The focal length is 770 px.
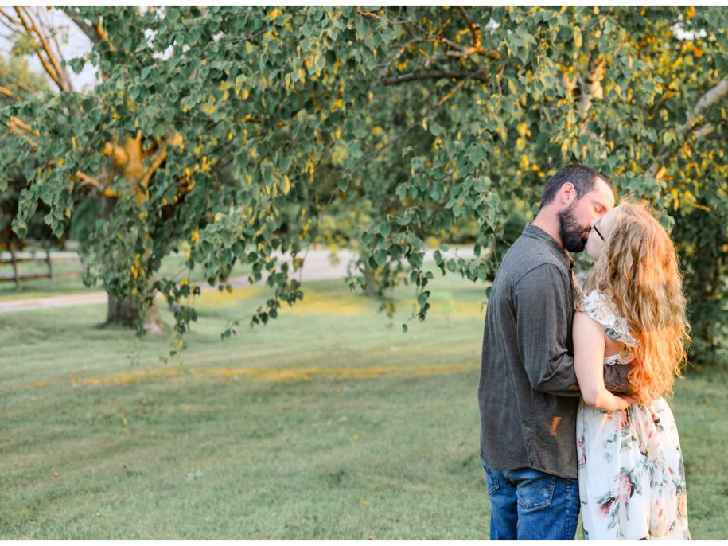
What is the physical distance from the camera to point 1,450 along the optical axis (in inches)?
287

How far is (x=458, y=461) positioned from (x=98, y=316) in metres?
12.6

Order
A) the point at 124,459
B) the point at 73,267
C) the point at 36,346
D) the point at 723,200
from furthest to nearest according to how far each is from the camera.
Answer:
the point at 73,267 → the point at 36,346 → the point at 124,459 → the point at 723,200

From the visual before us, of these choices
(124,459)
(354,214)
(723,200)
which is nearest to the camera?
(723,200)

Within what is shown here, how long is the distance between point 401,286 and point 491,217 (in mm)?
24213

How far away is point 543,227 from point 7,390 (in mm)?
9277

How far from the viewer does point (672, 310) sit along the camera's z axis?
2.54m

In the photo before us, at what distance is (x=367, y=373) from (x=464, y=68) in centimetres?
639

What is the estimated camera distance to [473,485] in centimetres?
597

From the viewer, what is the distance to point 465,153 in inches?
166

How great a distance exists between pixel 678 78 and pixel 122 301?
11.7 m

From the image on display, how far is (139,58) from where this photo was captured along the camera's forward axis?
4.96 metres

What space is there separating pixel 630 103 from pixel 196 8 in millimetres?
3168

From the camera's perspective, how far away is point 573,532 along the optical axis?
2544 millimetres

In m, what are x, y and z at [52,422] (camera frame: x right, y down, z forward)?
(-3.37, 1.62, 8.43)

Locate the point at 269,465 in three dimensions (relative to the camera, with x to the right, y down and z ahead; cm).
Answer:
(-81, 164, 659)

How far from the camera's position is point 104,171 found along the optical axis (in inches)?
556

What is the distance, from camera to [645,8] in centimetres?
514

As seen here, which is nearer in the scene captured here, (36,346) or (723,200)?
(723,200)

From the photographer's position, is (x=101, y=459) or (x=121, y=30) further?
(x=101, y=459)

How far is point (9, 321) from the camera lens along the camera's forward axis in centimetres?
1565

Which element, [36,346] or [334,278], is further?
[334,278]

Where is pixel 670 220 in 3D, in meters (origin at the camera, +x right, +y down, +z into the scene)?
(1.56, -0.27, 3.90)
